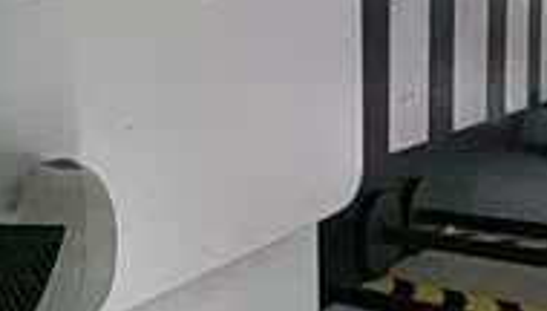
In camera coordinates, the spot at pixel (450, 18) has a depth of 290.6 centimeters.
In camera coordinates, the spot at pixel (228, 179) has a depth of 42.8 centimeters.
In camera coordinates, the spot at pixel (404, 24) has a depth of 247.8 centimeters.
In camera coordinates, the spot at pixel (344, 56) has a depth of 54.2 centimeters.
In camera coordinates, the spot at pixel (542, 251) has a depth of 206.0 centimeters.
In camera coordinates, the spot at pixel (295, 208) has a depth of 49.7 centimeters.
